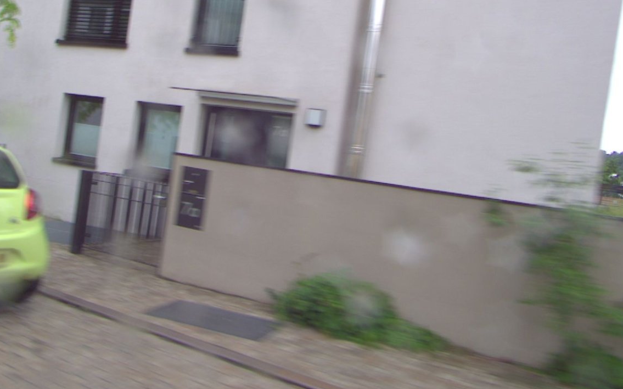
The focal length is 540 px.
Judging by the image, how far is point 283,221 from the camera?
596 cm

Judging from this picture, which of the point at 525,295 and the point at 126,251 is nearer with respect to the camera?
the point at 525,295

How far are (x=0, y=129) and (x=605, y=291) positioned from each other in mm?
10773

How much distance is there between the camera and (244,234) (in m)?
6.13

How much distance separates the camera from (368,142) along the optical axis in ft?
29.4

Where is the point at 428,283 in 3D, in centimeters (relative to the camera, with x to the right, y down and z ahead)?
(111, 82, 532)

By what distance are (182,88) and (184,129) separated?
0.70 metres

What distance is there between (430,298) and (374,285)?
55cm

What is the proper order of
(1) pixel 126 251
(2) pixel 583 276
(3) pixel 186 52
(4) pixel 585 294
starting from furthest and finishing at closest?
1. (3) pixel 186 52
2. (1) pixel 126 251
3. (2) pixel 583 276
4. (4) pixel 585 294

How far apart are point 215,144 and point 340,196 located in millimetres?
4280

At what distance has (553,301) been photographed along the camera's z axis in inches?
188

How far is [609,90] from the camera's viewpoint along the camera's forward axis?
805 centimetres

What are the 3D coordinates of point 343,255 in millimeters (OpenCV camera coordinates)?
(320, 605, 5669)

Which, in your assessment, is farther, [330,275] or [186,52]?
[186,52]

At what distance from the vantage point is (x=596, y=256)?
189 inches

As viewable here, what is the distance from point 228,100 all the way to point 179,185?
2894mm

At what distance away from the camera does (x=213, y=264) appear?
6.30 meters

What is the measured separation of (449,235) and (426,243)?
237 mm

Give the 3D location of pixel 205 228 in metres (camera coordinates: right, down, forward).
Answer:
(-1.27, 0.39, 6.33)

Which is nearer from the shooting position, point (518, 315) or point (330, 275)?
point (518, 315)

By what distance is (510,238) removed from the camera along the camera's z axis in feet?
16.7

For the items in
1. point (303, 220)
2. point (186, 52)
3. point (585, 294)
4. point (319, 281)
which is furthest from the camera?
point (186, 52)

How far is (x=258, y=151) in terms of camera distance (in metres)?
9.21
